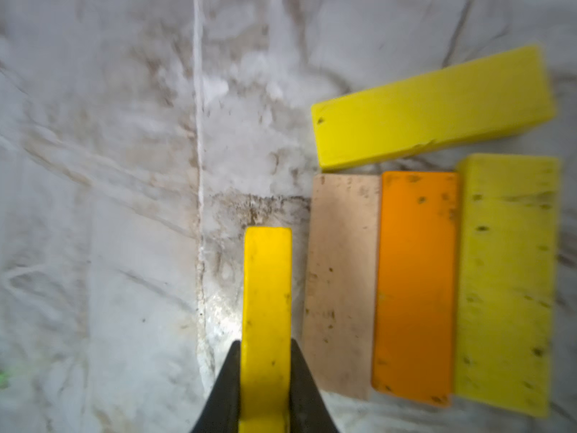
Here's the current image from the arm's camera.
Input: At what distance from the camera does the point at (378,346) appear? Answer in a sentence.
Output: The z-distance from the camera to the point at (378,346) is 10.8 centimetres.
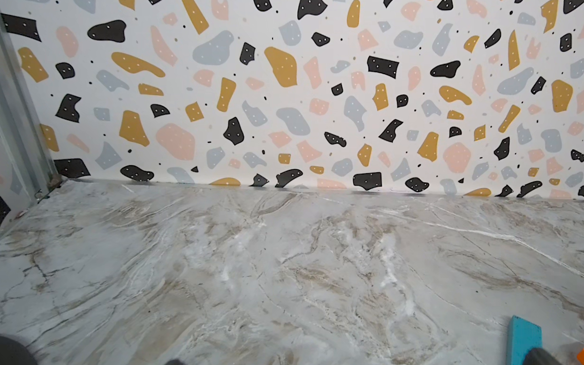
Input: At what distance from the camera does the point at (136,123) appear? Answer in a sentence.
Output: The z-distance from the camera to the point at (136,123) is 54.8 centimetres.
